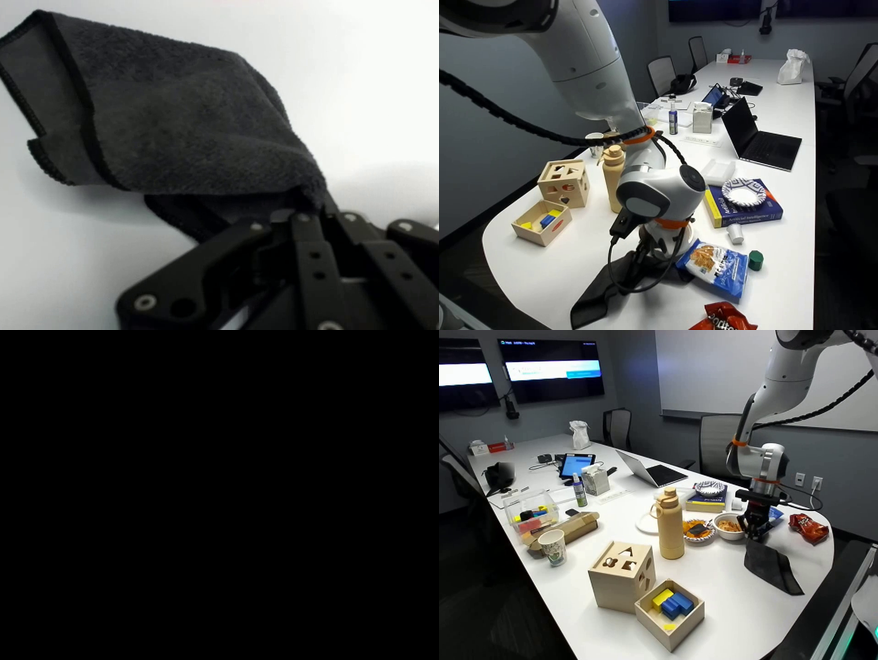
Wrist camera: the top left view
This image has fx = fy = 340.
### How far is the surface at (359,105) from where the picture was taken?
Around 211 millimetres

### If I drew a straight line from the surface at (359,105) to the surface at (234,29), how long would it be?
Around 96 millimetres

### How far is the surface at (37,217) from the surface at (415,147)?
Around 238 millimetres

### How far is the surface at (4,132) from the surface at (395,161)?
Around 246 millimetres

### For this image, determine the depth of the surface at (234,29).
Around 223 millimetres

